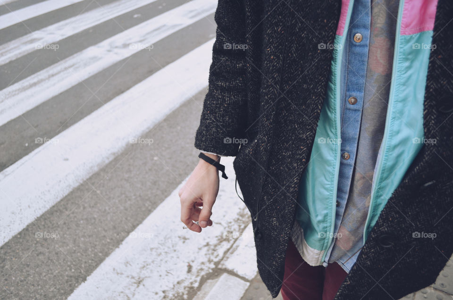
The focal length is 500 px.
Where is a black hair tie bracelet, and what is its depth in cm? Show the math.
Position in the image: (214, 163)
Endpoints: (199, 152), (227, 176)
Size in the image = √((227 - 199)² + (176 - 152)²) = 37 px
Real size ≈ 7.0 cm
Distance from the camera = focal length × real size / size in the image = 500 × 7.0 / 37 = 94.6 cm
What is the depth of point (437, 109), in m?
0.732
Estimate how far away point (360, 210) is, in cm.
84.7
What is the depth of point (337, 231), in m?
0.878
